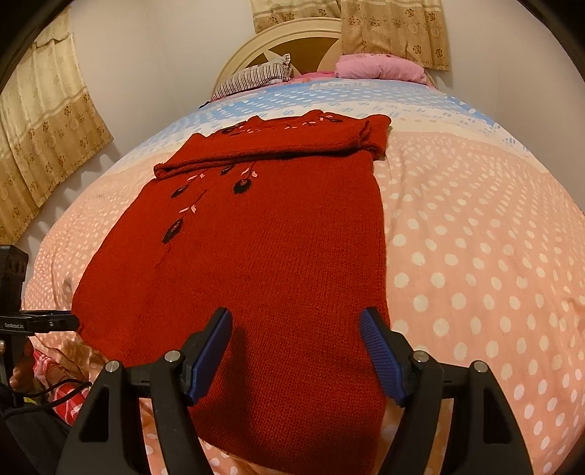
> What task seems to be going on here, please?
Spreading out or folding a garment
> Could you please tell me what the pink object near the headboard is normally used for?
It is a pillow, normally used for resting one's head on while lying down.
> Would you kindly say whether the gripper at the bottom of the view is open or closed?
The gripper is open.
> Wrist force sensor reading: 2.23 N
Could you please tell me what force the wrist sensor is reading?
2.23 N
> Order the pink pillow near (380, 67) and the striped pillow near (256, 76) by distance to the camera: which is closest? Tell me briefly.
The closer one is the pink pillow.
> At what distance from the camera does pixel (136, 233) appear (metres)? Tell me briefly.
Close to 0.222 m.
